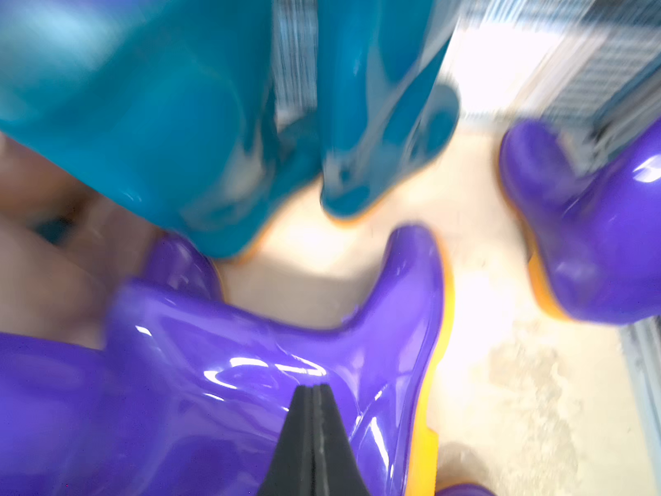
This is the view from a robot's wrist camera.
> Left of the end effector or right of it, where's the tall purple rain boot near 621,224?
right
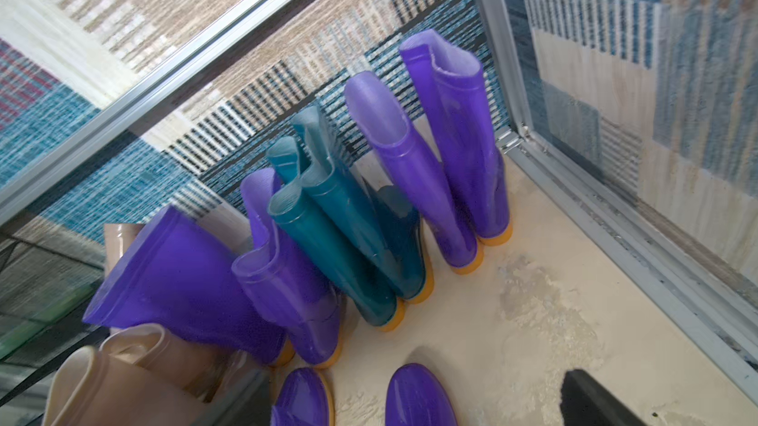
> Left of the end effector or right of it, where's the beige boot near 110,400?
left
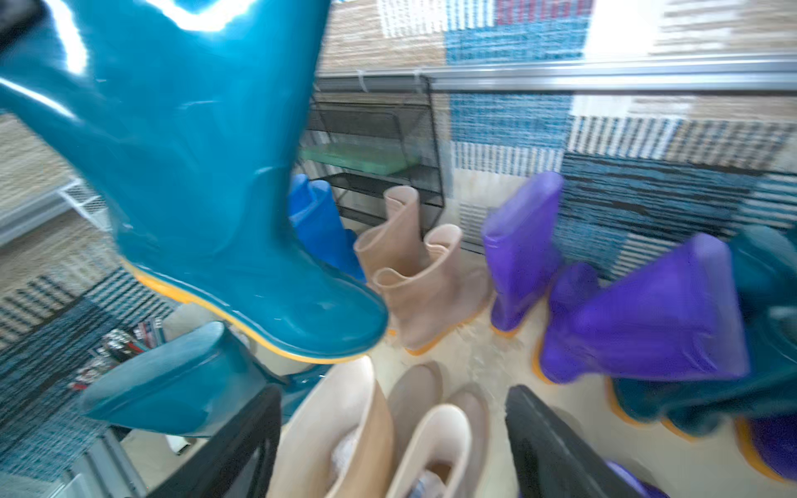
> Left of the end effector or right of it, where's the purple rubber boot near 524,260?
right
